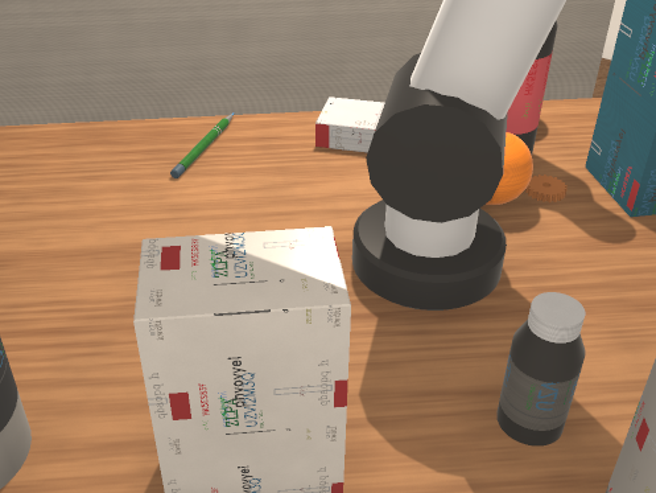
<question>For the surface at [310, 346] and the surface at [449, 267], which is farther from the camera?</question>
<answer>The surface at [449, 267]</answer>
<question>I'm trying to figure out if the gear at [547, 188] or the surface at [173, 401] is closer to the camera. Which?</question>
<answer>The surface at [173, 401]</answer>
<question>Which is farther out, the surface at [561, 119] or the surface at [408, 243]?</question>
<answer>The surface at [561, 119]</answer>
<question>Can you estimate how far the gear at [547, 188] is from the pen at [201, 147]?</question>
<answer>34.3 cm</answer>
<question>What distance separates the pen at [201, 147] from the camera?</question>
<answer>78.1 cm</answer>
